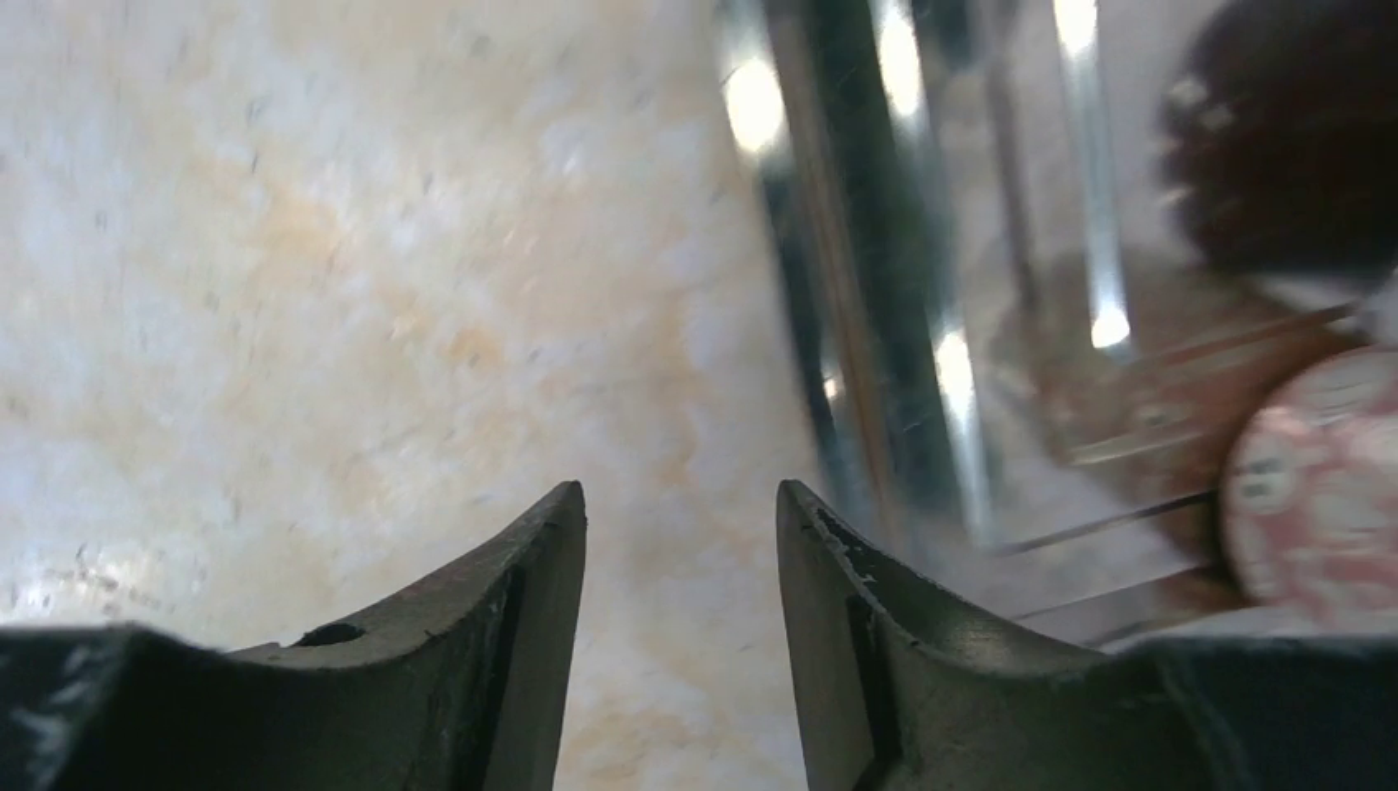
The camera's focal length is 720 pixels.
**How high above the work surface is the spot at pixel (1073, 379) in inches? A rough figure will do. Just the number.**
0

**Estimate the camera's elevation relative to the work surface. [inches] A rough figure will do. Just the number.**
7

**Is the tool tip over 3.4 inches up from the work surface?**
no

